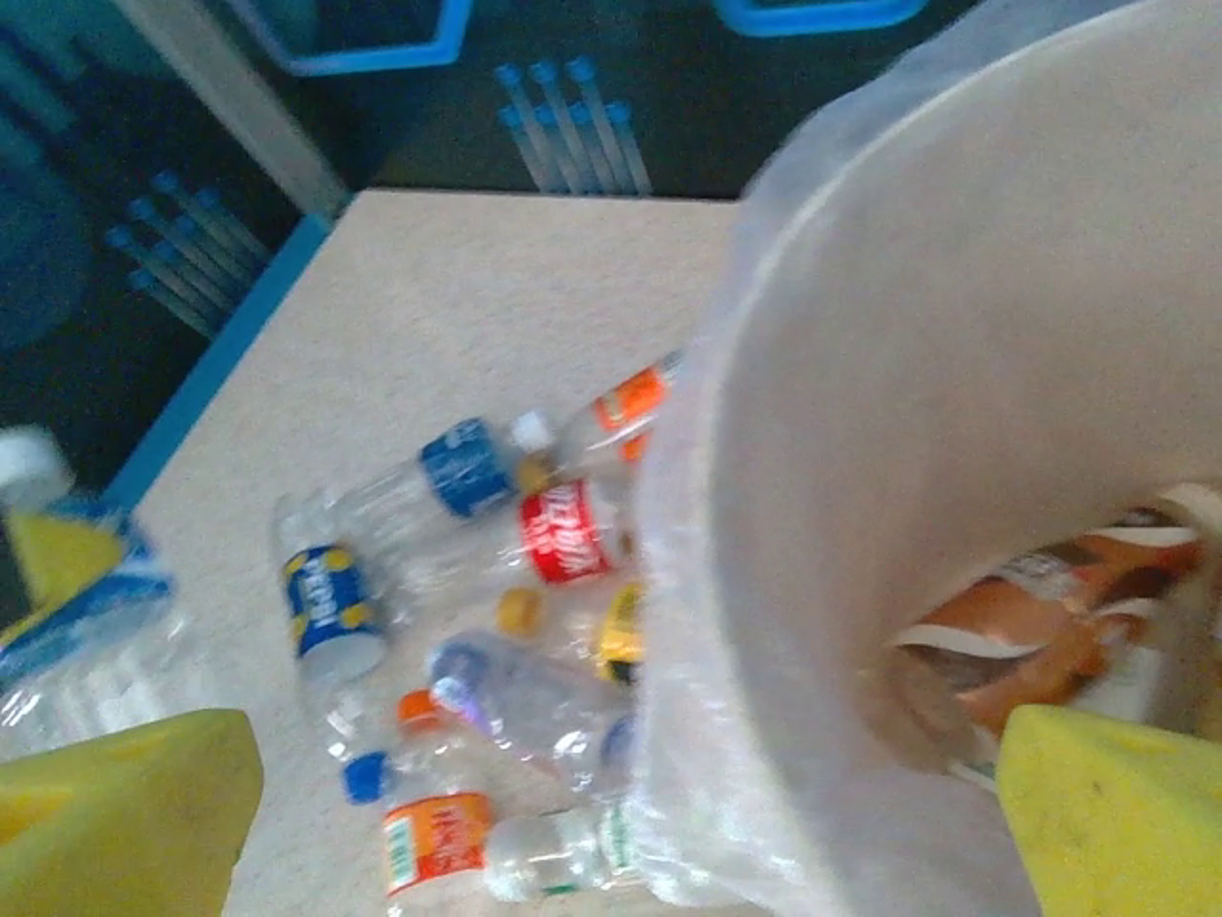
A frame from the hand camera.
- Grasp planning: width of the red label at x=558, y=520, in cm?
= 4.3
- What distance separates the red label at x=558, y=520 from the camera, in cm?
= 45.7
